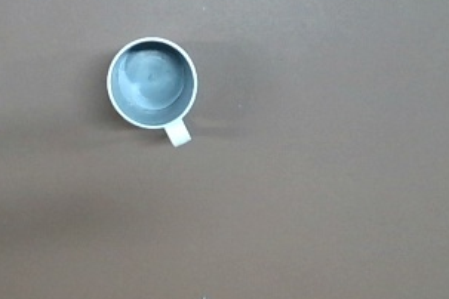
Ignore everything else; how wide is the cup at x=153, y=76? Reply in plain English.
Maybe 3.5 inches.
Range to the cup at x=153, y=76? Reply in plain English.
About 23.9 inches from the camera.
